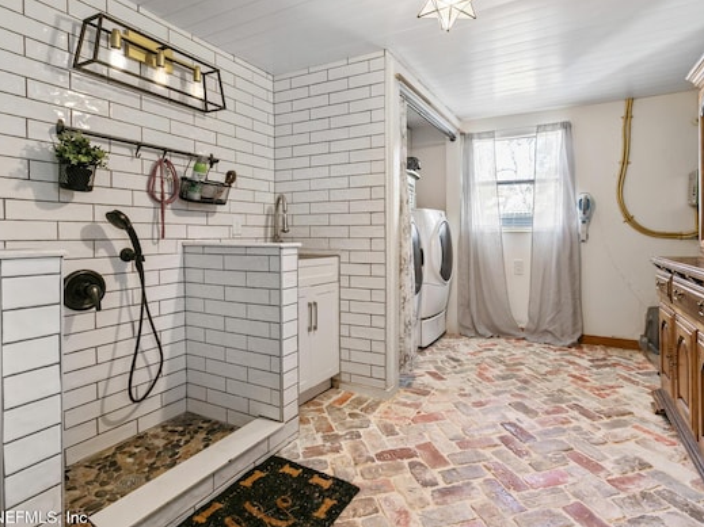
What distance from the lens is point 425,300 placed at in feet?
11.9

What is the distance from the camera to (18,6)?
1657 millimetres

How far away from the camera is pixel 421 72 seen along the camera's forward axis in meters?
2.87

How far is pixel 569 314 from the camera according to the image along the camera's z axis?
3.69 m

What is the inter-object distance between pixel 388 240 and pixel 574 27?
5.81ft

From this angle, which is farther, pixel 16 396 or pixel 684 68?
pixel 684 68

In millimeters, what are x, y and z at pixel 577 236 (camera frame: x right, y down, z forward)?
(2313, -280, 3626)

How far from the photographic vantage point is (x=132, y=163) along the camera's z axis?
2.06 metres

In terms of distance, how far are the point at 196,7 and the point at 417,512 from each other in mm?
2771

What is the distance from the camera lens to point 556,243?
12.0 feet

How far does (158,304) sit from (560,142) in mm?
3870

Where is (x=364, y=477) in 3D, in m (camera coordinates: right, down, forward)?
(0.06, 1.01, 1.76)

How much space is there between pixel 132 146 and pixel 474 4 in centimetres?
204

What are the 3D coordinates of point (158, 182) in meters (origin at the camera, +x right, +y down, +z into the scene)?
(-1.11, -0.48, 2.19)

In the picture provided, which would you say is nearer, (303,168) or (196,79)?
(196,79)

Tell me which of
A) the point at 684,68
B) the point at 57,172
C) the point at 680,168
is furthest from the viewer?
the point at 680,168

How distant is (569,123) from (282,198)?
297 centimetres

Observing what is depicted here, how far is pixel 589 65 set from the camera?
2.69 metres

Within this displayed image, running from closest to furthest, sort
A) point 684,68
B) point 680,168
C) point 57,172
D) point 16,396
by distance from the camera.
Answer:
point 16,396 → point 57,172 → point 684,68 → point 680,168

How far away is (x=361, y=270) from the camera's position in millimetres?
2672

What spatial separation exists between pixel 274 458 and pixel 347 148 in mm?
2006

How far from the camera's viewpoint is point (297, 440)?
2.09m

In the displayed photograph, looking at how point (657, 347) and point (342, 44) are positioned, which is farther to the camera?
point (657, 347)
